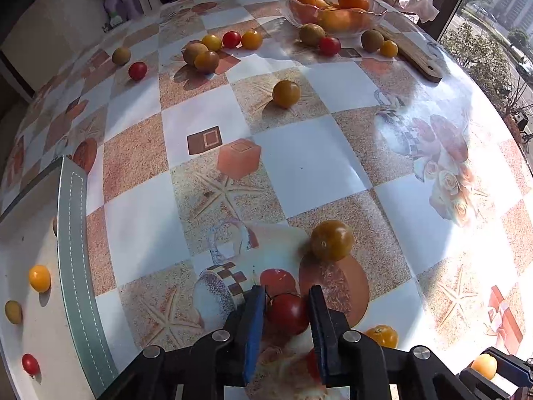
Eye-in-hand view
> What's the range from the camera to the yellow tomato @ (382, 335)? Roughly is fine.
Close to 0.11 m.
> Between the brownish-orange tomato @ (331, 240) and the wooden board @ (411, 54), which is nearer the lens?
The brownish-orange tomato is closer to the camera.
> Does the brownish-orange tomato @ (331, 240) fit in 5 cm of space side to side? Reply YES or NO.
YES
